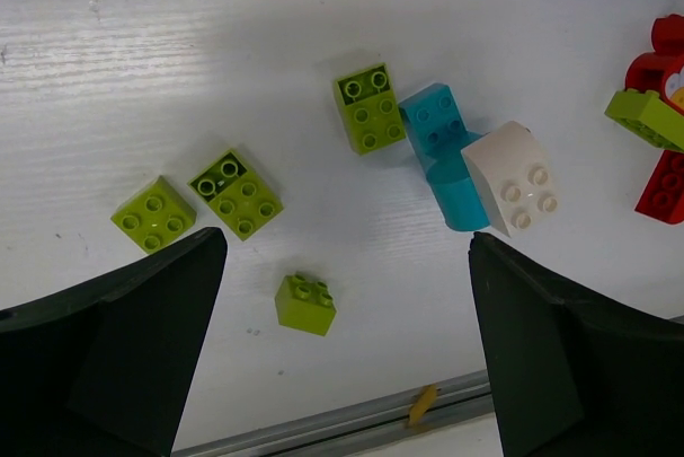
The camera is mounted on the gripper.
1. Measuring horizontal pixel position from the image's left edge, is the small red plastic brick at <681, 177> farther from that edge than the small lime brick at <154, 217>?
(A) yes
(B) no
(A)
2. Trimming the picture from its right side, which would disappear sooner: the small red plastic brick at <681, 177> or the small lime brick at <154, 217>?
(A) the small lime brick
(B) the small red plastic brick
(B)
